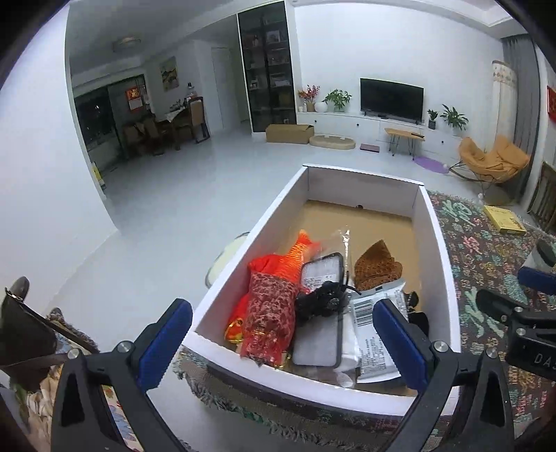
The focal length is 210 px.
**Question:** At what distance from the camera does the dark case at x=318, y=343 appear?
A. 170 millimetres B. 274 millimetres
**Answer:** B

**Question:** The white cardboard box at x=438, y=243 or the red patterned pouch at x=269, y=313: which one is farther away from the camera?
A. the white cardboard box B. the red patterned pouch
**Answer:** A

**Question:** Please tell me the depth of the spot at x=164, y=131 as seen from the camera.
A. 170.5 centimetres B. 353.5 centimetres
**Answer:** B

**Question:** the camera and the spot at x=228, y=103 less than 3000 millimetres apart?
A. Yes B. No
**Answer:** B

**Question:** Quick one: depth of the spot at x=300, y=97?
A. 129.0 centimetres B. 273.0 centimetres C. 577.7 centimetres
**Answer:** B

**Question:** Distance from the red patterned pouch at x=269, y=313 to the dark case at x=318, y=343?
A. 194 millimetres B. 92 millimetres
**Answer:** B

